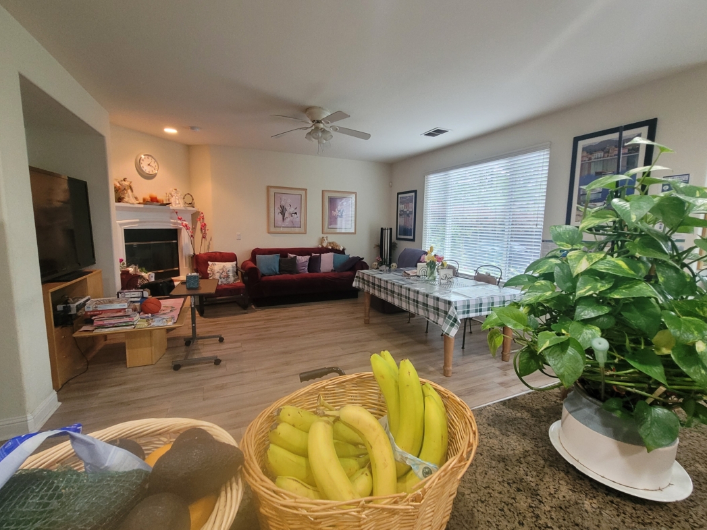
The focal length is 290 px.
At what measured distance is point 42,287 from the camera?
85.5 inches

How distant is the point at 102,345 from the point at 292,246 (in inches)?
122

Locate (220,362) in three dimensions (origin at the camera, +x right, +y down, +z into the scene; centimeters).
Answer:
(-124, 91, 276)

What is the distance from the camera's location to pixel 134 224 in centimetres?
401

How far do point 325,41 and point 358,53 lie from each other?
270 mm

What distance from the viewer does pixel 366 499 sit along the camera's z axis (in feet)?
1.23

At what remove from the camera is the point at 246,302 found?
455cm

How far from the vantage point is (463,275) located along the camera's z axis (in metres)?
4.48

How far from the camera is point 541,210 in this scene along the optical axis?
335cm

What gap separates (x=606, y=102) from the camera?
2.73 m

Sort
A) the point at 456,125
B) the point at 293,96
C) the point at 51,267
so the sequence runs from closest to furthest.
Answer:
the point at 51,267 → the point at 293,96 → the point at 456,125

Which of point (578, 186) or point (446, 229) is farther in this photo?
point (446, 229)

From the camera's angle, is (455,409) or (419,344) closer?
(455,409)

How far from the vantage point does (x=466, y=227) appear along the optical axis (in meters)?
4.45

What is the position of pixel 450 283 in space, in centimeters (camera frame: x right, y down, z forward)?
(101, 19, 303)

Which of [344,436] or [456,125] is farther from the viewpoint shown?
[456,125]

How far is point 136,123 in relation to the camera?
12.4 feet

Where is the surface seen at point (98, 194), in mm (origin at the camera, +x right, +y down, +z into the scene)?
(-2655, -738, 3110)

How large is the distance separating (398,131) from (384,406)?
396 cm

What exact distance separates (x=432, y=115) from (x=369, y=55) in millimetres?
1362

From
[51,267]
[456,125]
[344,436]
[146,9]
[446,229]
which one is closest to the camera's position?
[344,436]

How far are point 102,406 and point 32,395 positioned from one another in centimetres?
38

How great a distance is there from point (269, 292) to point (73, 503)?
4.28 metres
